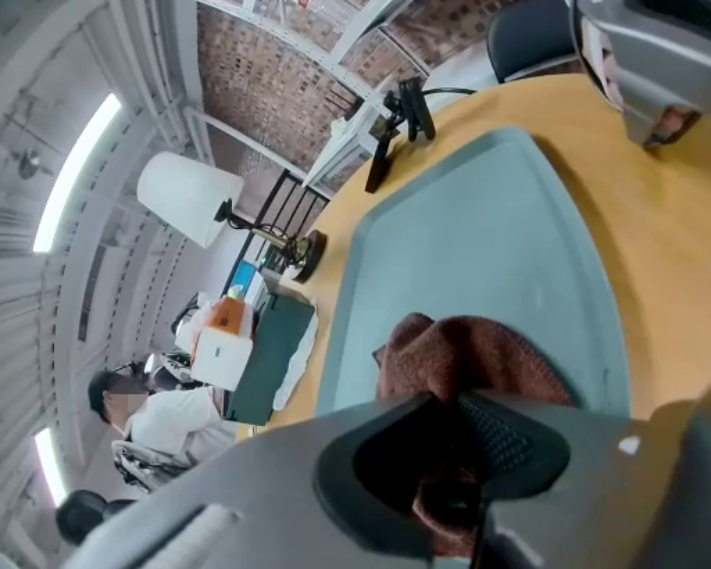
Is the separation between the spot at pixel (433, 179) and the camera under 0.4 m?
yes
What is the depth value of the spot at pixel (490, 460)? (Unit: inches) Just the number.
2.4
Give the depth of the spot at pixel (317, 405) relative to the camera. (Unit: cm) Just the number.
20.9
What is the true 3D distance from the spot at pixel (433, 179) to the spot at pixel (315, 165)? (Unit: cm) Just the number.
135.0
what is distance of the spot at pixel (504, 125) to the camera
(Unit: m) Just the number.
0.164
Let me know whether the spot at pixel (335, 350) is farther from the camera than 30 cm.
no
